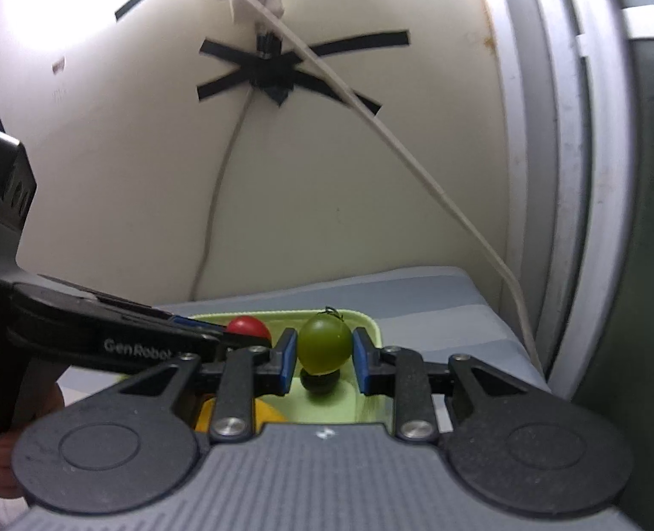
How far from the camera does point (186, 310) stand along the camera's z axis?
0.38m

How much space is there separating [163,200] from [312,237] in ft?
0.64

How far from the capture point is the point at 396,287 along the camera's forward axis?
344 millimetres

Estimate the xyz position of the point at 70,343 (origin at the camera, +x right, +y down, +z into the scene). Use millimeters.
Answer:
(-84, 26, 76)

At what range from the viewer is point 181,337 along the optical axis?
0.11 m

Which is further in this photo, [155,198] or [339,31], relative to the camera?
[155,198]

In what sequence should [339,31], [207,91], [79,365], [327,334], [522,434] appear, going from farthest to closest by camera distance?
[207,91], [339,31], [327,334], [79,365], [522,434]

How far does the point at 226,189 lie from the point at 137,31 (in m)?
0.24

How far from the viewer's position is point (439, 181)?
33.3 centimetres

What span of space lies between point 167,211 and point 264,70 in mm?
206

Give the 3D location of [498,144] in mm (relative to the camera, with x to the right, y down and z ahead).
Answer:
(198, -139, 308)

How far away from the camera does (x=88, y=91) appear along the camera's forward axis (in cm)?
28.4

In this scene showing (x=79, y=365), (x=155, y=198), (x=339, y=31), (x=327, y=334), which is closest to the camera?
(x=79, y=365)

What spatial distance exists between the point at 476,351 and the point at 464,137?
0.23 m

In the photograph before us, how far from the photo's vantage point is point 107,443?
42mm

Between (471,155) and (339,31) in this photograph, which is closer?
(339,31)

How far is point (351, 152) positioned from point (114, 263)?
0.37m

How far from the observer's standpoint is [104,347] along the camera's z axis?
0.277 ft

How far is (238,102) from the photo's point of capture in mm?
301

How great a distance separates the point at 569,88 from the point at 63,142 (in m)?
0.63

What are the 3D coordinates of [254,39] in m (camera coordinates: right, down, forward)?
(-0.076, -0.238, 0.267)

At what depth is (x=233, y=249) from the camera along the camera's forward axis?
0.38m

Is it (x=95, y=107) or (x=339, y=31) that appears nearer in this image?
(x=339, y=31)
